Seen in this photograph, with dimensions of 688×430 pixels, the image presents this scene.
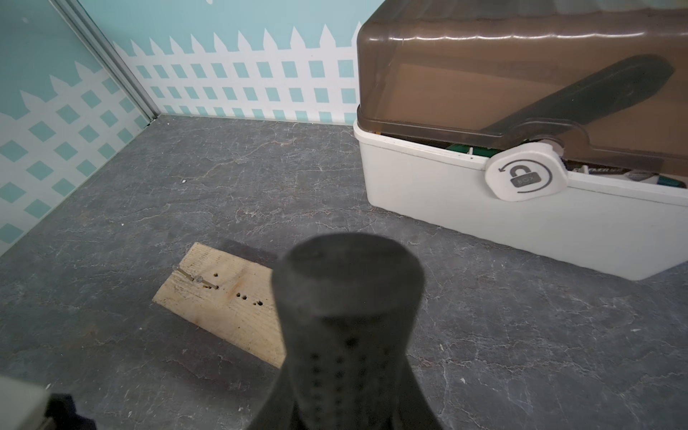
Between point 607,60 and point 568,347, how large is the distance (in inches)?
9.37

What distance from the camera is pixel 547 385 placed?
0.223 metres

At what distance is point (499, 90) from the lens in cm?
18.1

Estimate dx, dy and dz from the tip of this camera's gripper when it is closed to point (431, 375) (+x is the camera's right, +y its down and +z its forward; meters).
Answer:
(0.088, 0.104, 0.146)

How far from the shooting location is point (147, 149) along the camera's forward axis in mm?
559

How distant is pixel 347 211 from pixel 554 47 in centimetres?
27.1

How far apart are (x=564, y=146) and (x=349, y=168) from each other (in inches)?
11.36

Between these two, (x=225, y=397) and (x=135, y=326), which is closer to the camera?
(x=225, y=397)

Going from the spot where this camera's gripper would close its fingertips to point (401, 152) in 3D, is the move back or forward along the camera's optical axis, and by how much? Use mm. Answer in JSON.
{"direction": "forward", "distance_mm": 154}

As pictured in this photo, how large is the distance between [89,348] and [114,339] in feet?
0.103

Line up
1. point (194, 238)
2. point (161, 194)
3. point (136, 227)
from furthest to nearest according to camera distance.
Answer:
point (161, 194)
point (136, 227)
point (194, 238)

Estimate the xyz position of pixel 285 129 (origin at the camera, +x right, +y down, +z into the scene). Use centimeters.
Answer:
(-11.5, -16.2, 52.6)

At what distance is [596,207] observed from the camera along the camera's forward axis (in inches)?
8.12

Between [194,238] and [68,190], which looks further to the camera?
[68,190]

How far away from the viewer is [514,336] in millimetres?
248

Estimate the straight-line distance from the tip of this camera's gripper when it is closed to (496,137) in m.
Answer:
0.196

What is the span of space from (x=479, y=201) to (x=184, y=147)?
58.6 centimetres

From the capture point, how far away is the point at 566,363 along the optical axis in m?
0.230

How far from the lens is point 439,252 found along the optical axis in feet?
1.025

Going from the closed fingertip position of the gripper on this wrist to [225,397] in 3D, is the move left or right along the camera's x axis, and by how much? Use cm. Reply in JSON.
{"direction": "left", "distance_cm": 12.4}

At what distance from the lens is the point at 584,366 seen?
22.6cm

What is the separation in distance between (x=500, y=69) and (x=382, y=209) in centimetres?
22.0

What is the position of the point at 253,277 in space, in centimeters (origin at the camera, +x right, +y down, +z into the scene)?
(-10.2, 7.6, 28.7)

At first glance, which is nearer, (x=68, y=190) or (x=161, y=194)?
(x=161, y=194)

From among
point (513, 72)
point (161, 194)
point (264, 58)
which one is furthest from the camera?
point (264, 58)

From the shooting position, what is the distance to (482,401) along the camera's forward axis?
223mm

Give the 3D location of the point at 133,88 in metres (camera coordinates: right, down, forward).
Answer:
(-0.547, -0.298, 0.639)
